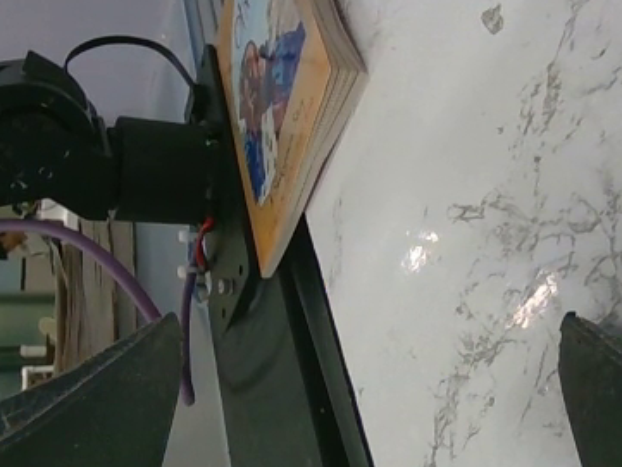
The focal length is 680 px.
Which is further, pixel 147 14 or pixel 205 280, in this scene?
pixel 147 14

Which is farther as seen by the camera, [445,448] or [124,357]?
[445,448]

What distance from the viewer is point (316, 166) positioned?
292 millimetres

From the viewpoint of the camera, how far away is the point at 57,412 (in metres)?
0.097

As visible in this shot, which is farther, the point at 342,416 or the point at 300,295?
the point at 300,295

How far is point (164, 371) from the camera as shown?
141 millimetres

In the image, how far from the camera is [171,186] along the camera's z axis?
0.400m

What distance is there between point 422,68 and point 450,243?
0.201 ft

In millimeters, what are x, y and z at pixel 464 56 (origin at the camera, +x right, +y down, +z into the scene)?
(46, -53, 197)

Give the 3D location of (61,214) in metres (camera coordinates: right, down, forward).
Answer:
(-0.149, -0.011, 0.419)

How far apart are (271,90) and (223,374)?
0.573ft

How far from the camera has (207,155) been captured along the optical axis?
0.409 m

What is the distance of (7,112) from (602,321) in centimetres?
30.8

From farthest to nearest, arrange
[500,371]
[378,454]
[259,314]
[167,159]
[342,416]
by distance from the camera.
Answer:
1. [167,159]
2. [259,314]
3. [342,416]
4. [378,454]
5. [500,371]

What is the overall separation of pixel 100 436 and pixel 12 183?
28.3 cm

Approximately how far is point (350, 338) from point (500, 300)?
9.6 cm

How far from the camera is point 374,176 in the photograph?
24.9 centimetres

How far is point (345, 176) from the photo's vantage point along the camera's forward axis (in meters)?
0.273

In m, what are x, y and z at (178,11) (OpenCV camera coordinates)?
(-0.120, -0.204, 0.633)

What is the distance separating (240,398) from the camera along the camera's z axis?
1.237ft

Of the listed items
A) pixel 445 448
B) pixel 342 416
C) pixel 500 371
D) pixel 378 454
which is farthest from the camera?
pixel 342 416

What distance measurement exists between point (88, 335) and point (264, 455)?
474mm

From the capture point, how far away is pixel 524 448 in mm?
163
